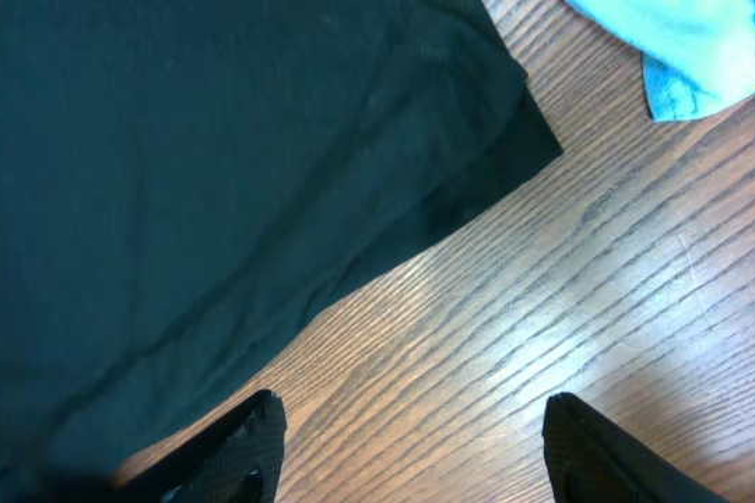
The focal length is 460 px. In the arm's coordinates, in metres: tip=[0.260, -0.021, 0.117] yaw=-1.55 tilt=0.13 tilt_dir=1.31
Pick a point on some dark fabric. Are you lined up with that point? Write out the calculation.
Dark fabric: pixel (231, 148)
Spot straight below the gripper: (449, 222)
Offset right in the image ≈ -0.104 m
Offset up in the image ≈ 0.031 m
Image right, in the arm's axes = (cos(yaw), sin(yaw)) = (cos(-1.55), sin(-1.55)) = (0.021, -1.000)
Image up, in the arm's axes = (-sin(yaw), cos(yaw)) = (1.000, 0.021)
Move = offset right × image right + offset up × image up = -0.104 × (0.021, -1.000) + 0.031 × (1.000, 0.021) = (0.029, 0.105) m
New position = tip + move = (0.260, -0.021) + (0.029, 0.105) = (0.289, 0.084) m
Length of the move = √(0.029² + 0.105²) = 0.109 m
Lined up (within 0.02 m)? 0.109 ≥ 0.02, so no
